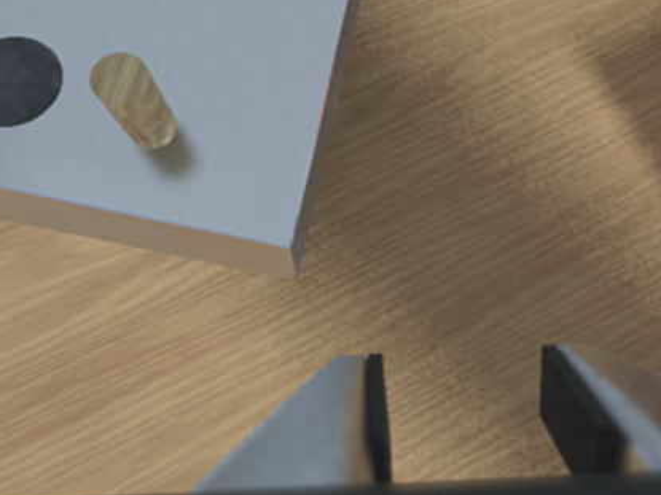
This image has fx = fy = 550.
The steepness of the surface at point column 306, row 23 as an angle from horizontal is 0 degrees.
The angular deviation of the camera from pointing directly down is 12 degrees.
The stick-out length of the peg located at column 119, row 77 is 3 cm.
